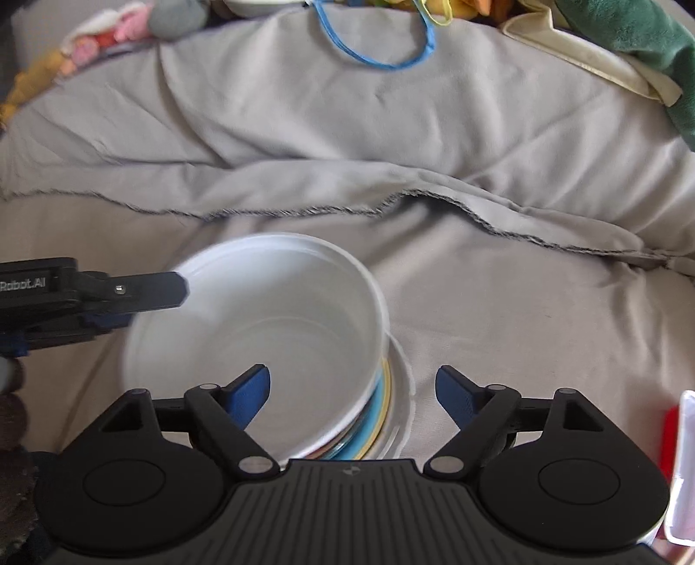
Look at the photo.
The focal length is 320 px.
What's the distance to the surface at [276, 82] from the camera position? (Unit: cm) A rough figure will do.
Answer: 41 cm
What's the distance to the surface at [381, 496] from the camera position? (Unit: cm) A rough figure will do.
Answer: 5 cm
What's the distance to the surface at [335, 129] from the camera position? (Unit: cm) A rough figure will do.
Answer: 45 cm
What's the distance to the surface at [196, 394] from the camera position? (Unit: cm) A rough figure will do.
Answer: 8 cm
What's the distance to the surface at [273, 117] from the camera position? (Unit: cm) A rough figure will do.
Answer: 44 cm
What's the distance to the surface at [130, 403] from the camera position? (Unit: cm) A rough figure will do.
Answer: 7 cm
Looking at this photo, what's the depth of the surface at [236, 188]? (Unit: cm) A rough figure will do.
Answer: 46 cm
